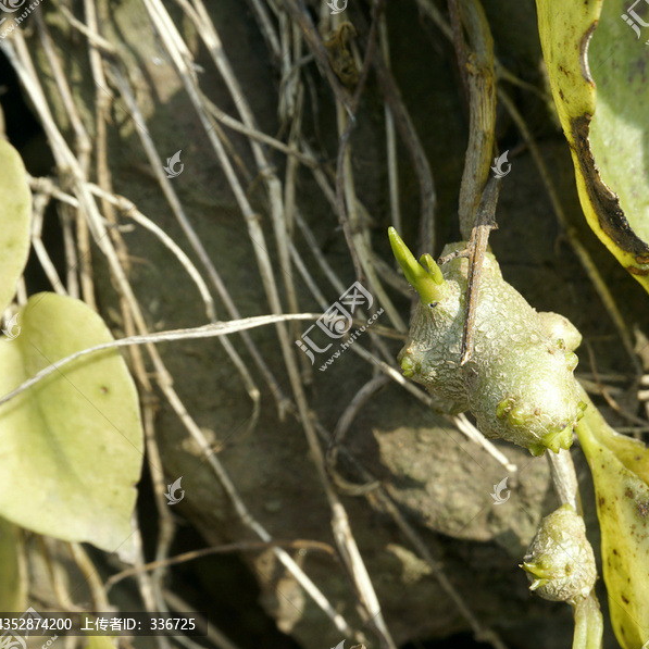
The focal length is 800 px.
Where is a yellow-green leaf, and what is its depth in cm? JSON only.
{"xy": [50, 427], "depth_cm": 14.8}
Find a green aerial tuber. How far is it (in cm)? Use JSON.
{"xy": [500, 356], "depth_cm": 11.3}
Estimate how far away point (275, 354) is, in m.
0.168
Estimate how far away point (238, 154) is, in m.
0.165
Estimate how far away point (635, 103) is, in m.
0.138
